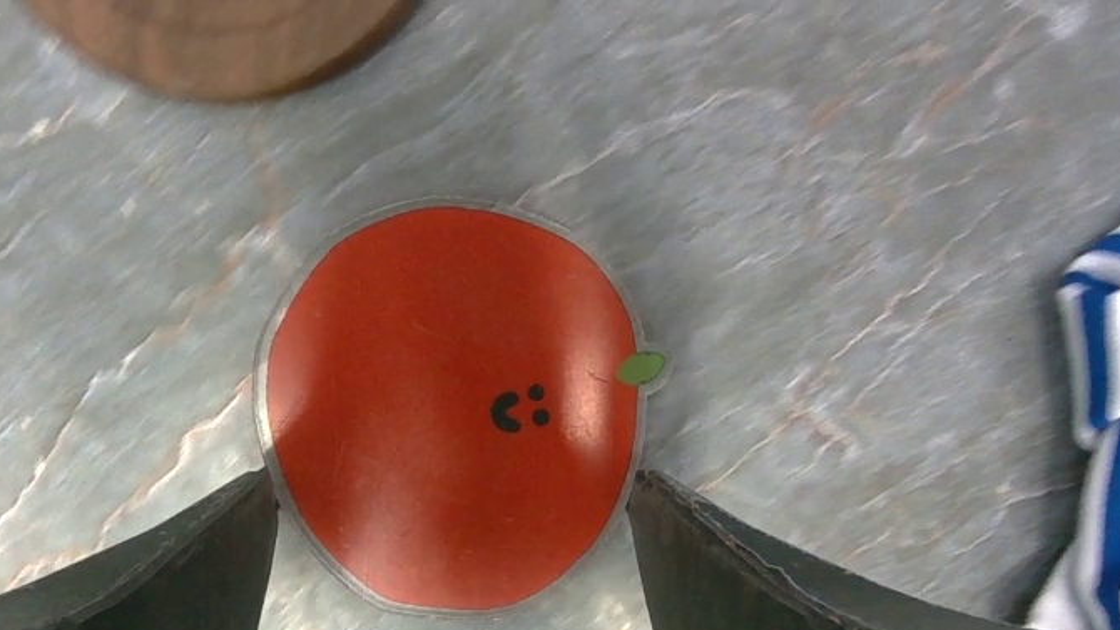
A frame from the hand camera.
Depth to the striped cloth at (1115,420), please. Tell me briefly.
Roughly 5.3 inches.
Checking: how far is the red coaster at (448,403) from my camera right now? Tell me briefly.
Depth: 5.6 inches.
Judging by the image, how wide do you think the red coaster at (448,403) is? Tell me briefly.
3.2 inches
